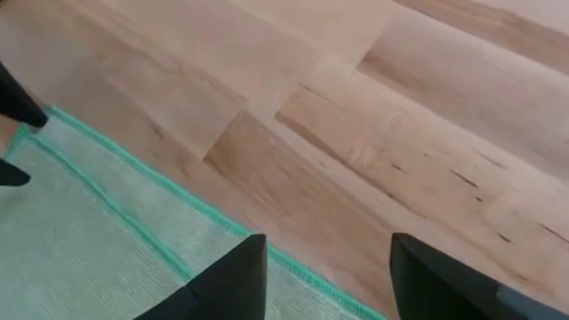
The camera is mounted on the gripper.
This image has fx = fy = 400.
Can you tell how far the spot at (296,34) is from the camera, in inches?
Answer:
Roughly 9.8 in from the viewpoint.
Please report how much more distance separates the camera from the spot at (243,169) than from the spot at (438,285). Give it in inches.
Answer:
About 6.1 in further away.
What distance separates the spot at (86,130) from the camera, in inches?
Answer:
About 11.4 in from the camera.
Is the spot at (24,100) in excess of 20 in from the lens? Reply YES or NO.
Answer:
NO
How far does the spot at (531,108) lie from the point of view of this shot, in inches?
Answer:
Around 7.2 in.
Range to the spot at (20,278), in inches?
Answer:
Maybe 10.5 in.
